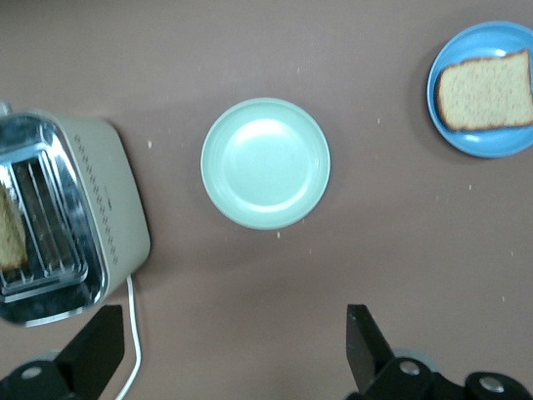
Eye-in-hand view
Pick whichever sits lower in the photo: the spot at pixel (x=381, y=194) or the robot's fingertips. the robot's fingertips
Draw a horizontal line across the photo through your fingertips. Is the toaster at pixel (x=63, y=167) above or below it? above
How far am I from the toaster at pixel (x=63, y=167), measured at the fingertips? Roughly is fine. 35cm
